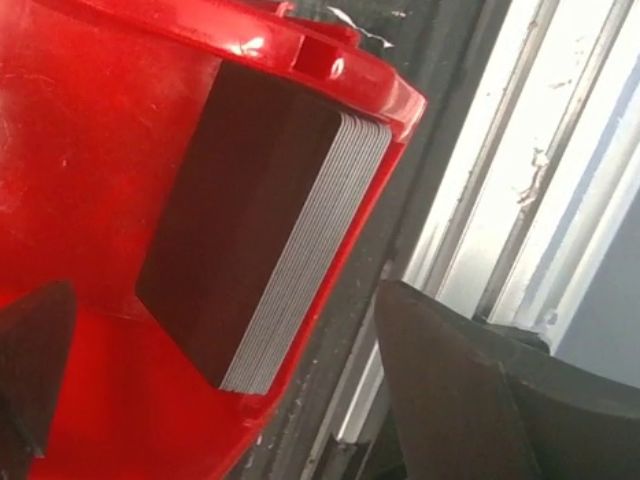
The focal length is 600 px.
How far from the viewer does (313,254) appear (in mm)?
158

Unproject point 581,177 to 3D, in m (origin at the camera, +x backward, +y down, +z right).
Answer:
(-0.251, -0.025, 0.102)

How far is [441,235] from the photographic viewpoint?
9.60 inches

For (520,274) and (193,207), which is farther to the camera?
(520,274)

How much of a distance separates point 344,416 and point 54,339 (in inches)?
6.67

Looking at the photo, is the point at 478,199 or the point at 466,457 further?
the point at 478,199

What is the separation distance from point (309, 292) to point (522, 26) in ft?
0.420

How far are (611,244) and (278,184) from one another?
0.176 meters

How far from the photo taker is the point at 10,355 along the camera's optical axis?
0.098 metres

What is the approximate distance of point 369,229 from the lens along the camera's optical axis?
23.2 centimetres

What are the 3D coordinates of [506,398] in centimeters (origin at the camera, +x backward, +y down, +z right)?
(-8.4, 2.1, 2.4)

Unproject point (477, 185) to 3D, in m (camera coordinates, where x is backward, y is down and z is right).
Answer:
(-0.239, -0.021, 0.059)

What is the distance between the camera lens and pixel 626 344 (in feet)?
0.990

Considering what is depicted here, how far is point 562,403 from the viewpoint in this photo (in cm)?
7.2

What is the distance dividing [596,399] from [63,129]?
0.156 metres

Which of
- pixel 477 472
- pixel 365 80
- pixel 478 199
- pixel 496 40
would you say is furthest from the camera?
pixel 478 199

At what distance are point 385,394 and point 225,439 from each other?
4.45 inches

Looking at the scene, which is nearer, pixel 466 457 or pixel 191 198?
pixel 466 457

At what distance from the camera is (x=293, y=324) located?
165 millimetres

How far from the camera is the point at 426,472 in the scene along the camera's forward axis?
11.6 centimetres

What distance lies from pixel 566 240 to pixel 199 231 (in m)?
0.162

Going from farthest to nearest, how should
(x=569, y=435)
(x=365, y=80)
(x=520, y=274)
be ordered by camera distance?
(x=520, y=274), (x=365, y=80), (x=569, y=435)

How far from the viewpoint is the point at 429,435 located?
11.4 cm
